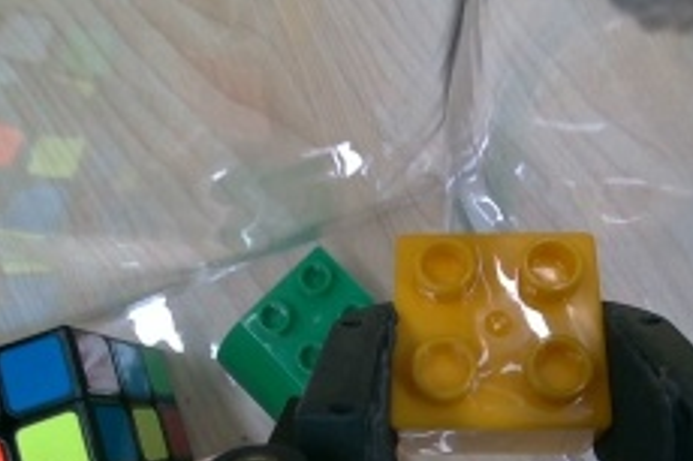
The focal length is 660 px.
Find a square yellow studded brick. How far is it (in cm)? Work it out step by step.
Pixel: (498, 299)
Edges: (396, 340), (604, 340)
Size in the image = 604 - 396 = 208 px
True size ≈ 3.0 cm
Depth = focal length × true size / size in the image = 660 × 3.0 / 208 = 9.5 cm
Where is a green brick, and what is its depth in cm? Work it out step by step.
Pixel: (272, 344)
Edges: (243, 383), (347, 279)
Size in the image = √((347 - 243)² + (383 - 279)²) = 147 px
True size ≈ 4.3 cm
Depth = focal length × true size / size in the image = 660 × 4.3 / 147 = 19.3 cm
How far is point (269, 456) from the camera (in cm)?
7.1
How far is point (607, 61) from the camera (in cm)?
22.7
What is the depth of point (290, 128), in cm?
21.9
